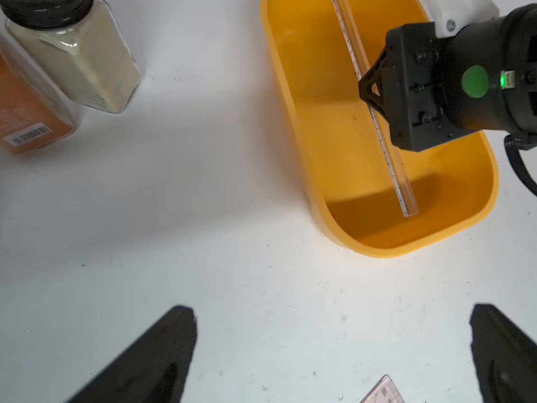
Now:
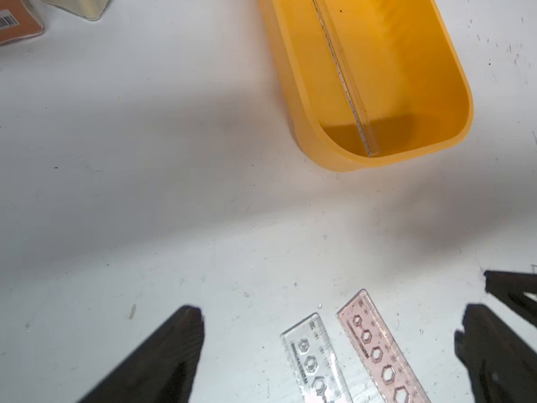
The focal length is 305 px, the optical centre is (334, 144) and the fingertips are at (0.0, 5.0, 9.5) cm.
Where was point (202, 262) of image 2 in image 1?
[218, 354]
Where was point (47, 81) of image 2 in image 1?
[77, 179]
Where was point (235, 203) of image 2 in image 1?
[251, 288]
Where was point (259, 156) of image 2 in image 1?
[275, 237]
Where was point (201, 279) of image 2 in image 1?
[218, 373]
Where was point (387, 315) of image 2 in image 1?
out of view
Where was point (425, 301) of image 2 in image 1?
[455, 386]
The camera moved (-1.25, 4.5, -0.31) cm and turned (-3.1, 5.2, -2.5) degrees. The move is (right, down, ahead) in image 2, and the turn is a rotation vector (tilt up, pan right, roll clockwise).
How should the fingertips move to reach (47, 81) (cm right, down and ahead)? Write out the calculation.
In image 1: (77, 179)
Lens distortion: small, but non-square pixels can throw off triangulation
Estimated depth: about 21.4 cm
Right of the camera: about -20.2 cm
Down from the camera: about -4.1 cm
From the fingertips = (right, down, depth) - fingertips = (-20.2, -4.1, 21.4) - (0.0, 5.0, 9.5) = (-20.2, -9.1, 11.9) cm
Between the fingers? no
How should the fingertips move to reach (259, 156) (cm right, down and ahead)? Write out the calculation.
In image 1: (275, 237)
Lens distortion: small, but non-square pixels can throw off triangulation
Estimated depth: about 25.4 cm
Right of the camera = (x - centre x) * depth / focal length = (259 - 334) * 25.4 / 305 = -6.2 cm
Down from the camera = (y - centre y) * depth / focal length = (156 - 144) * 25.4 / 305 = 1.0 cm
From the fingertips = (right, down, depth) - fingertips = (-6.2, 1.0, 25.4) - (0.0, 5.0, 9.5) = (-6.2, -4.0, 15.9) cm
Between the fingers? no
